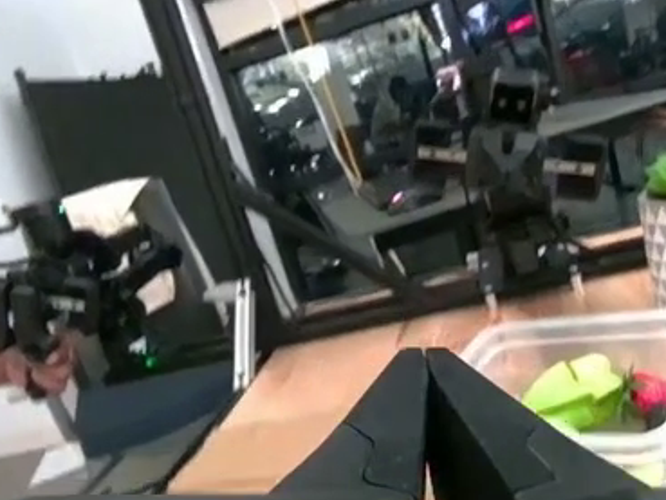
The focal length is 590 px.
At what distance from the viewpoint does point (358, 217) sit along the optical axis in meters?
1.34

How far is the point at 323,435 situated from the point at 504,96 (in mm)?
382

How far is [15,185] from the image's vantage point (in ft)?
10.06

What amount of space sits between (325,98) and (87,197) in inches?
84.55

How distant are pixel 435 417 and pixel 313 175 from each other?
390.7 centimetres

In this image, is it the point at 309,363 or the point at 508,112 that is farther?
the point at 309,363

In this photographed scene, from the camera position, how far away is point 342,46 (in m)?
3.71

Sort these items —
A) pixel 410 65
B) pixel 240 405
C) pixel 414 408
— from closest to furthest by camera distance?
pixel 414 408, pixel 240 405, pixel 410 65

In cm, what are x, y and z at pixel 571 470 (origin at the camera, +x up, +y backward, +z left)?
(-2.3, -5.9, -2.5)

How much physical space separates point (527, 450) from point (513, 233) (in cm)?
70.5

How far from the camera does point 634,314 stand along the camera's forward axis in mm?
426

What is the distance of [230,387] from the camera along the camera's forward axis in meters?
0.74

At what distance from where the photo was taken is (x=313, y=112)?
3.86 meters

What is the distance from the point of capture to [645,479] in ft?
0.96

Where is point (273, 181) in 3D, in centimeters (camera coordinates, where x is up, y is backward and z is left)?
(45.8, -399.8, 39.1)

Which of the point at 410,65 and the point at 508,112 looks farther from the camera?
the point at 410,65

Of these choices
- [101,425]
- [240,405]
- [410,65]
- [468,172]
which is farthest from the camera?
[410,65]

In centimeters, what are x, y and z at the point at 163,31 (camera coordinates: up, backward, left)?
(27.0, -74.8, 20.8)

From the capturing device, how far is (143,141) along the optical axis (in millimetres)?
3439

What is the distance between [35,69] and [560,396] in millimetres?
3605

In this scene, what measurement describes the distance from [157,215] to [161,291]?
0.26 meters

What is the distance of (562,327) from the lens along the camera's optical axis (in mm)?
455

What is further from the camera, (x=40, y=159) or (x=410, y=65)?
(x=410, y=65)
